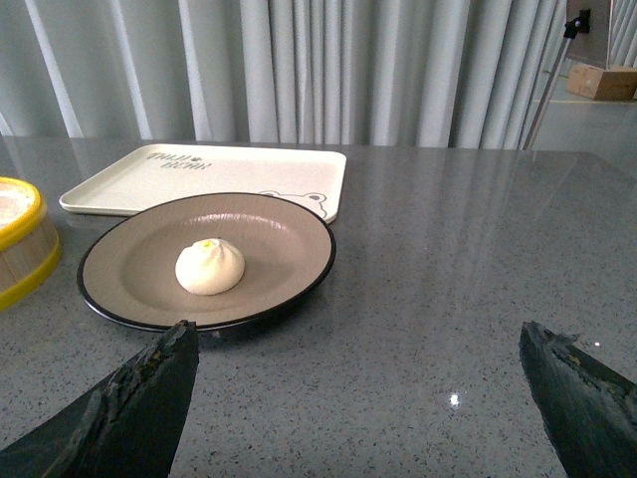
How far left or right of the fingertips is the plate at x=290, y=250? A rough figure will do.
Probably 4 cm to the left.
What's the forward offset of the plate from the fingertips along the tool axis? A rough figure will do.
Approximately 26 cm.
